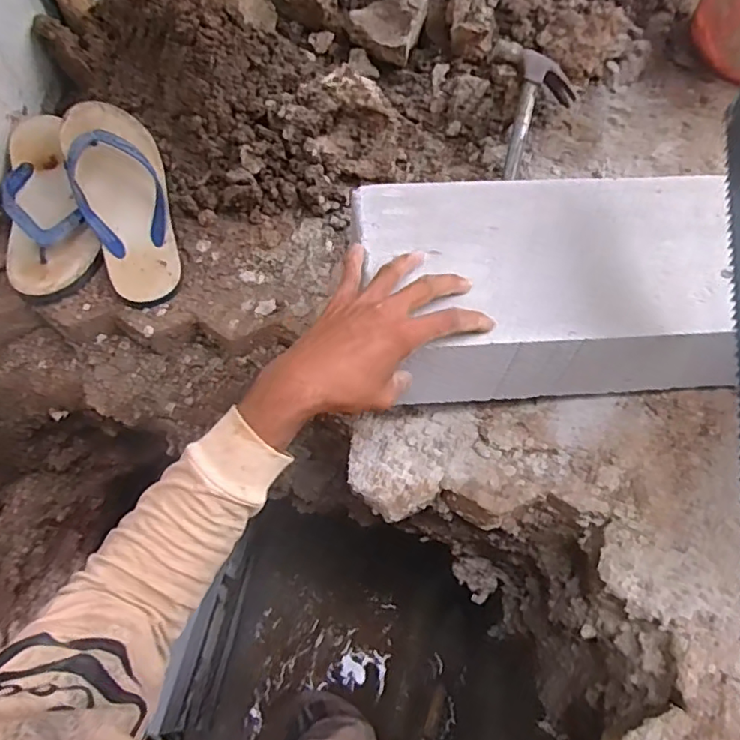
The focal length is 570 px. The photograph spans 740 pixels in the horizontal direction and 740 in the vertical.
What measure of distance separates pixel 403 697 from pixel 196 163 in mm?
1324

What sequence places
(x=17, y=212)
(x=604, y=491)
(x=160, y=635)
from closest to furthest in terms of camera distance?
(x=160, y=635) < (x=604, y=491) < (x=17, y=212)

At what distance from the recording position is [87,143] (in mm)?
679

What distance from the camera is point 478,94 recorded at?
79.8cm

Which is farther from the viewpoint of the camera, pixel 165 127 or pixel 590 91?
pixel 590 91

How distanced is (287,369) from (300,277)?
29.5cm

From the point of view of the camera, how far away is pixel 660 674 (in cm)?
49.7

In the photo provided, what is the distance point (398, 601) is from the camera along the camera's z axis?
1557 mm

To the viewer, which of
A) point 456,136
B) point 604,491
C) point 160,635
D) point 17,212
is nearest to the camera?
point 160,635

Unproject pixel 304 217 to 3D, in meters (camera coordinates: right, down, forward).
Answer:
(-0.084, -0.195, 0.726)

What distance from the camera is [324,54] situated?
2.909 feet

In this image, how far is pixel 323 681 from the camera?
1.455 m

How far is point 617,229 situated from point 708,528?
0.293 m

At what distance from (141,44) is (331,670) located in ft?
4.685

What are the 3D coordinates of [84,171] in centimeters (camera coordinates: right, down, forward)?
(-34.4, -23.9, 67.8)

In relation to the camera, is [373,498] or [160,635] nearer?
[160,635]

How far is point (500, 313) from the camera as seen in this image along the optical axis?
48.9cm

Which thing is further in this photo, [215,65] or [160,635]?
[215,65]

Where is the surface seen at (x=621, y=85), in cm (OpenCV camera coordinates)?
(35.5, -40.2, 81.6)

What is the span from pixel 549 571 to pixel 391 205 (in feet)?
1.414

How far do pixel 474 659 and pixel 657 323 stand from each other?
4.271 feet

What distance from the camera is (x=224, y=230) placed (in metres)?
0.716

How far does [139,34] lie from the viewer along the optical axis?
2.388 ft
